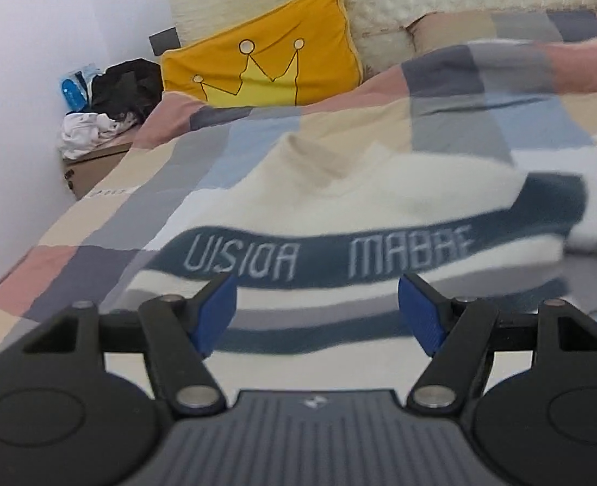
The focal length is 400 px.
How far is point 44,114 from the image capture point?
121.6 centimetres

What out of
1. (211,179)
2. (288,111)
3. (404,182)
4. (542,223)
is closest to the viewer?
(542,223)

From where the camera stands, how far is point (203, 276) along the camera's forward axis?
0.452 m

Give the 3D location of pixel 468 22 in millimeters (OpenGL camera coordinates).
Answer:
(438, 555, -861)

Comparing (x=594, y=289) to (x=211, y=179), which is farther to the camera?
(x=211, y=179)

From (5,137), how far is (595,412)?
1520mm

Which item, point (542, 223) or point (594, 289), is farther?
point (542, 223)

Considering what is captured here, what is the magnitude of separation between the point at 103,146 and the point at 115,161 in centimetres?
8.6

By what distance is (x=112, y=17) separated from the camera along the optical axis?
52.78 inches

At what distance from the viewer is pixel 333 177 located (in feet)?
1.942

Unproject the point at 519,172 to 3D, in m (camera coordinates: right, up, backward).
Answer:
(0.263, 0.077, -0.427)

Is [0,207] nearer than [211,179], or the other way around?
[211,179]

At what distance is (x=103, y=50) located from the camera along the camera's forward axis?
4.634 ft

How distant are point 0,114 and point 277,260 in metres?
1.232

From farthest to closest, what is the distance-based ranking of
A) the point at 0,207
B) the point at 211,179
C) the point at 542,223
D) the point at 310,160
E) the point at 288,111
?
the point at 0,207 > the point at 288,111 > the point at 211,179 > the point at 310,160 > the point at 542,223

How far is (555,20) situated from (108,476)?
1160mm

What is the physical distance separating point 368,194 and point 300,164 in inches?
4.42

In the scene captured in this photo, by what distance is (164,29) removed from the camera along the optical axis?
1.319m

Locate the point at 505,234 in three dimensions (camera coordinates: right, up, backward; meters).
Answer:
(0.221, 0.004, -0.396)

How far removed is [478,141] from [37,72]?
1.446m

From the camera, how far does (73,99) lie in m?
1.295

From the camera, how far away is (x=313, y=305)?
1.331 feet

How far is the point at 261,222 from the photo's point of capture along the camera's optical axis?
0.520 meters
